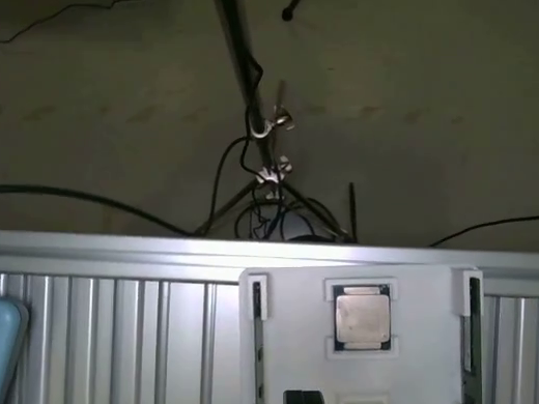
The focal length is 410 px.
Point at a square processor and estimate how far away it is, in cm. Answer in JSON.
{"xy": [361, 306], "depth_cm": 32.2}
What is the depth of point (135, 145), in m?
1.241
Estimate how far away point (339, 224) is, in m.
1.205
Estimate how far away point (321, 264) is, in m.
0.345
